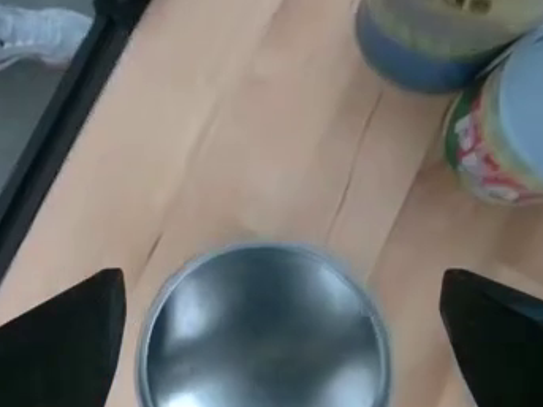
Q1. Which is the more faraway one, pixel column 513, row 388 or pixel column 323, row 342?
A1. Pixel column 323, row 342

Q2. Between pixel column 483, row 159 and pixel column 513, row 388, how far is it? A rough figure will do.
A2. 5 in

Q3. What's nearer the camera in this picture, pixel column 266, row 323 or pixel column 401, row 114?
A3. Pixel column 266, row 323

